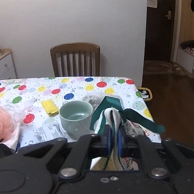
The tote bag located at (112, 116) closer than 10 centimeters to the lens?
no
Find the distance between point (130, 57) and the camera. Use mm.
~1369 millimeters
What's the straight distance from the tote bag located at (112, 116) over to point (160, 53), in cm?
~316.6 centimeters
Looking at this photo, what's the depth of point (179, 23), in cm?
~240.2 centimeters
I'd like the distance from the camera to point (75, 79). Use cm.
~70.8 centimeters
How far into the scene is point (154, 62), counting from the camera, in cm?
~287.6 centimeters
